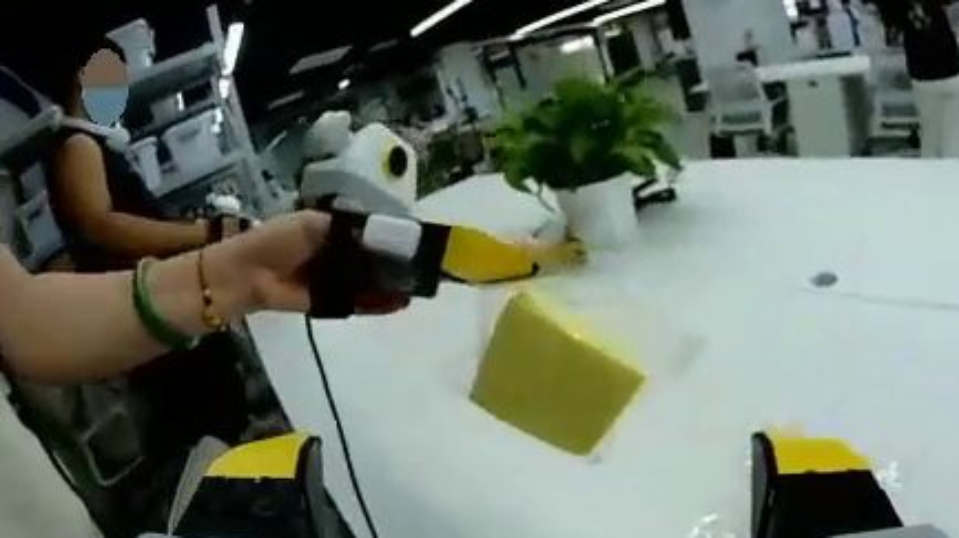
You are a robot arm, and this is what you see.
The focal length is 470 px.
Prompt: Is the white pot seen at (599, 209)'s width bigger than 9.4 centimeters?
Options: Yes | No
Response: Yes

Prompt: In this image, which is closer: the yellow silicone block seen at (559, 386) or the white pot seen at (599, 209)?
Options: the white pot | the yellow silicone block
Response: the yellow silicone block

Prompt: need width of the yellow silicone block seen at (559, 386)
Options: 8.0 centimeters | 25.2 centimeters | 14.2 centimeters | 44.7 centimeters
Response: 8.0 centimeters

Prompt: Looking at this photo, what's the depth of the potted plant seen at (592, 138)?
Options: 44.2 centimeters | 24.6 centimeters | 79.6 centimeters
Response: 79.6 centimeters

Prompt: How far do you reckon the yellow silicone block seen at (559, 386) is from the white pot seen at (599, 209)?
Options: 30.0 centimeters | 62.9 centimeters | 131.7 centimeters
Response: 62.9 centimeters

